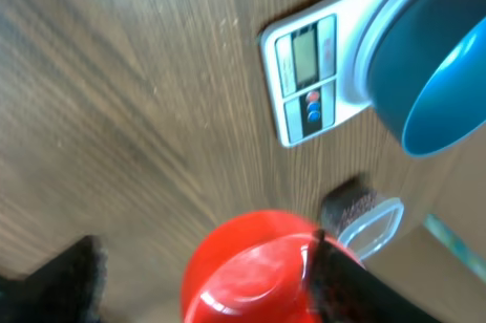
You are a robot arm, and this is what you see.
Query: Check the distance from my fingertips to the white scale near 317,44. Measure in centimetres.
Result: 23.6 centimetres from the fingertips.
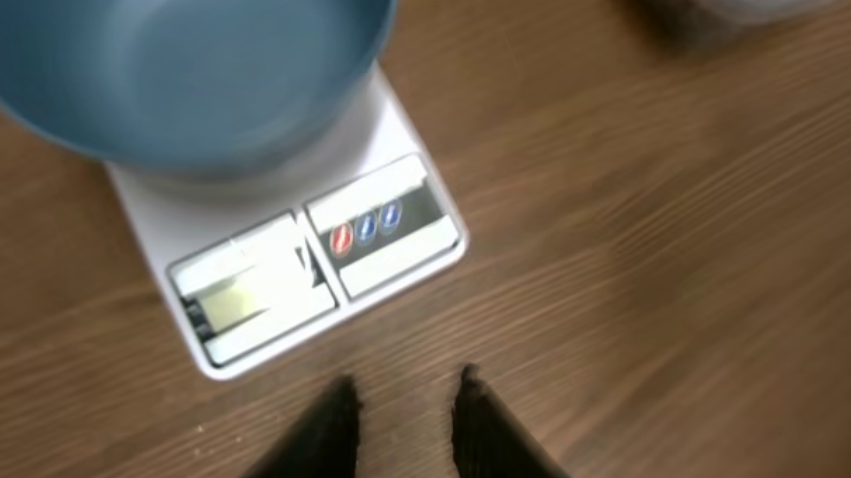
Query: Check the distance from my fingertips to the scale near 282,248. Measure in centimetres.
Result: 15.5 centimetres from the fingertips.
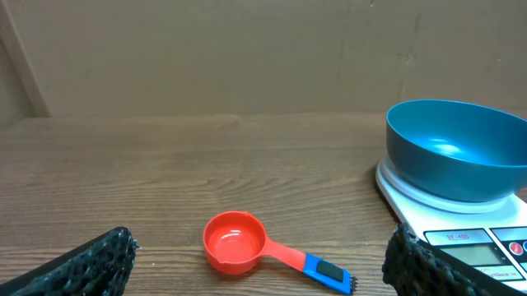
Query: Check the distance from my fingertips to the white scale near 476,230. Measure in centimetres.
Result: 29.6 centimetres from the fingertips.
